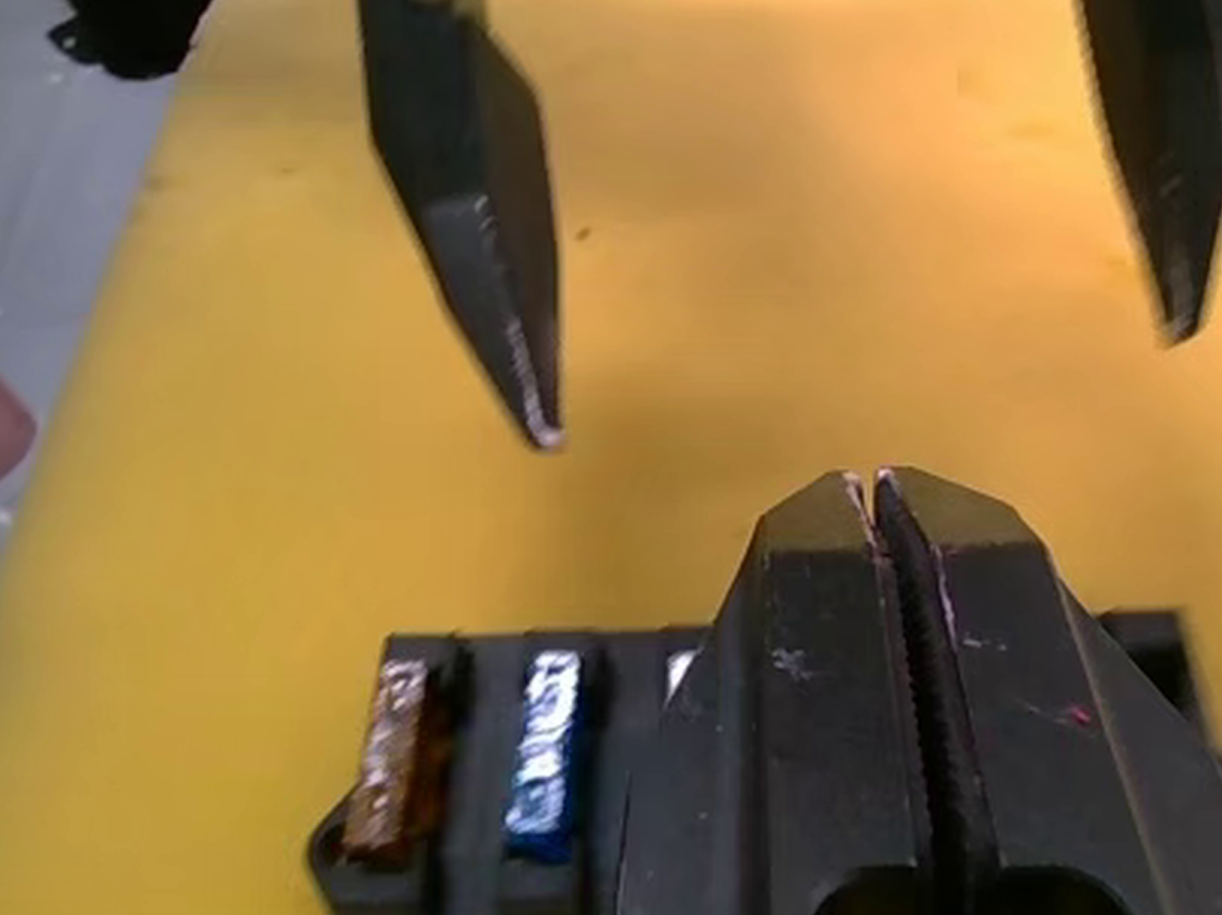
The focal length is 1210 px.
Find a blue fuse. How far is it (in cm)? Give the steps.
Pixel: (546, 784)
Edges: (536, 858), (568, 650)
Size in the image = √((568 − 536)² + (858 − 650)²) = 210 px
Physical size ≈ 2.1 cm
Depth = focal length × physical size / size in the image = 1210 × 2.1 / 210 = 12.1 cm
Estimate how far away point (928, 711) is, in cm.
6.9
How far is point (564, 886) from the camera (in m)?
0.113
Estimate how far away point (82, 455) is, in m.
0.187
